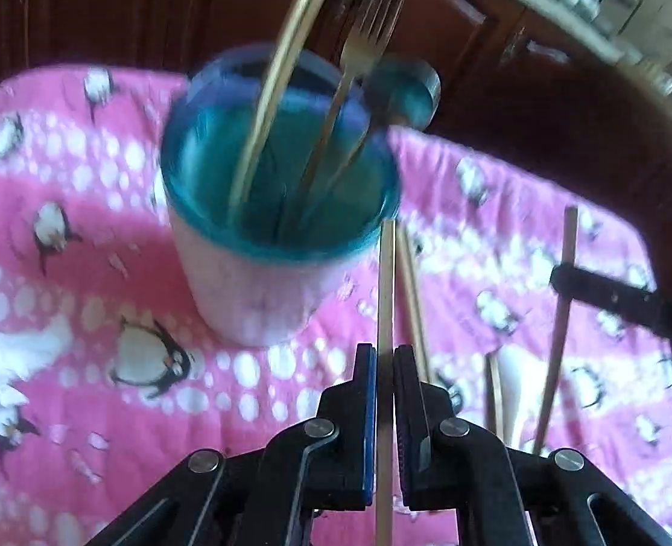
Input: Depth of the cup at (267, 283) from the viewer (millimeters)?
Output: That's 156 mm.
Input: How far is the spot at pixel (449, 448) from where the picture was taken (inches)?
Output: Depth: 2.9 in.
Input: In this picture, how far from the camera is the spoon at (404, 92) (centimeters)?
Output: Its depth is about 16.1 cm.
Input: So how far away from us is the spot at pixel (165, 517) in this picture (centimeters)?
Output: 5.6 cm, roughly.
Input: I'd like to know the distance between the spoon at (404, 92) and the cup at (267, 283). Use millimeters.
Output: Estimated: 109 mm.
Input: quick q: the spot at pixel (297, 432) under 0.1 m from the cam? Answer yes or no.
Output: yes
